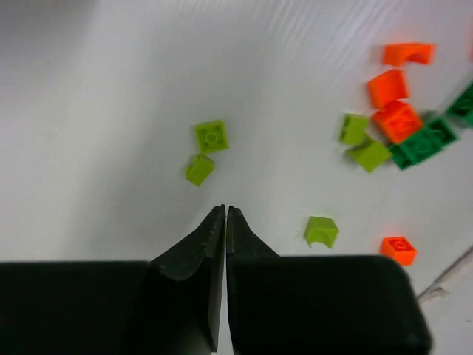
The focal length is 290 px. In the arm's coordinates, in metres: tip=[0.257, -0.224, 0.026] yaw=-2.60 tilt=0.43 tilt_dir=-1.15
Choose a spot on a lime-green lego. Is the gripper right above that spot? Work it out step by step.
Lime-green lego: pixel (202, 166)
Spot straight below the gripper: (225, 188)
Gap right in the picture ~ -0.012 m
Gap up in the picture ~ 0.018 m
Picture right, in the arm's axes = (cos(yaw), sin(yaw)) = (cos(-2.60), sin(-2.60)) = (-0.857, -0.516)
Picture up, in the arm's axes = (-sin(yaw), cos(yaw)) = (0.516, -0.857)
Move = gap right * picture right + gap up * picture up = -0.012 * (-0.857, -0.516) + 0.018 * (0.516, -0.857) = (0.020, -0.009) m
Goal = tip + move = (0.257, -0.224) + (0.020, -0.009) = (0.277, -0.233) m
Distance to move = sqrt(0.020**2 + (-0.009)**2) = 0.022 m
Lined up (within 0.02 m)? 0.022 >= 0.02, so no
